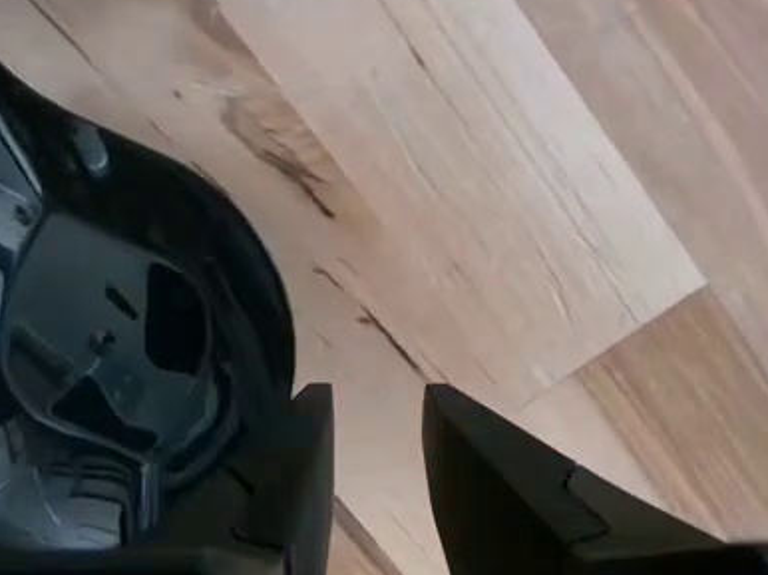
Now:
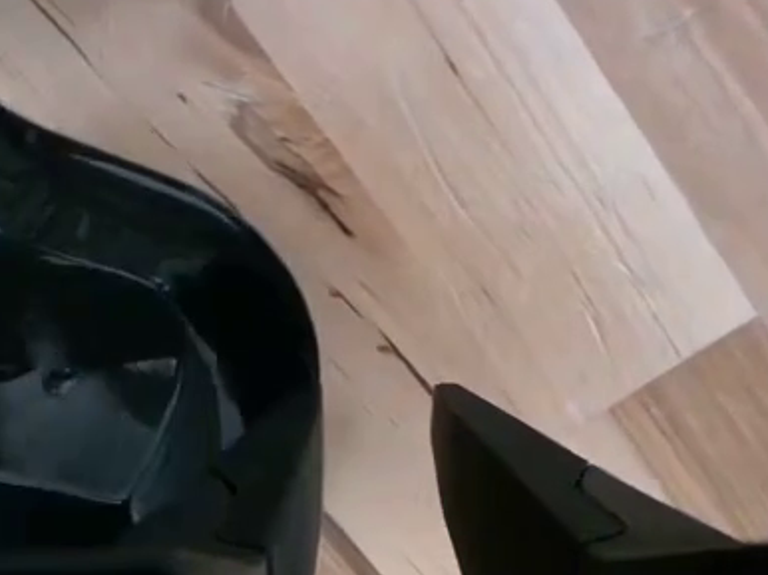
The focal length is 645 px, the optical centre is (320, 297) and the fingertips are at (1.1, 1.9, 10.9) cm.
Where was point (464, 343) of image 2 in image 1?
[438, 314]
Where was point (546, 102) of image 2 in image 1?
[506, 91]
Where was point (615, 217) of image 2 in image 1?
[573, 196]
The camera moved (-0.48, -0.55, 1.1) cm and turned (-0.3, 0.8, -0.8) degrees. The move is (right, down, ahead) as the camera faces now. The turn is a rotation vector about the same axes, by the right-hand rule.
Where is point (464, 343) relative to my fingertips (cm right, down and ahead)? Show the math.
Same point in image 1: (438, 314)
Lens distortion: small
With the camera's turn undone = (438, 314) rotated by (0.3, -0.8, 0.8) degrees = (428, 312)
Disparity in x = 428 - 464 = -36 px
Pixels from centre = 428 - 320 = 108 px
Depth = (focal length * move right - pixels from centre * move ahead) / disparity = (645 * (-0.48) - 108 * 1.1) / (-36) = (-309.6 - 118.8) / (-36) = -428.4 / (-36) = 11.9 cm
Right of the camera = (x - centre x) * depth / focal length = (464 - 320) * 11.9 / 645 = 2.7 cm
Down from the camera = (y - centre y) * depth / focal length = (343 - 297) * 11.9 / 645 = 0.8 cm
From the fingertips = (right, down, depth) - fingertips = (2.7, 0.8, 11.9) - (1.1, 1.9, 10.9) = (1.6, -1.1, 1.0) cm
Between the fingers? maybe
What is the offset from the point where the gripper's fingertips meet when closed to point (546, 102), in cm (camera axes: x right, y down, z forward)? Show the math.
Same point in image 1: (506, 91)
Lens distortion: small
With the camera's turn undone = (506, 91) rotated by (0.3, -0.8, 0.8) degrees = (499, 91)
Disparity in x = 499 - 546 = -47 px
Pixels from centre = 499 - 320 = 179 px
Depth = (focal length * move right - pixels from centre * move ahead) / disparity = (645 * (-0.48) - 179 * 1.1) / (-47) = (-309.6 - 196.9) / (-47) = -506.5 / (-47) = 10.8 cm
Right of the camera = (x - centre x) * depth / focal length = (546 - 320) * 10.8 / 645 = 3.8 cm
Down from the camera = (y - centre y) * depth / focal length = (102 - 297) * 10.8 / 645 = -3.3 cm
From the fingertips = (right, down, depth) - fingertips = (3.8, -3.3, 10.8) - (1.1, 1.9, 10.9) = (2.7, -5.2, -0.1) cm
Between the fingers? no
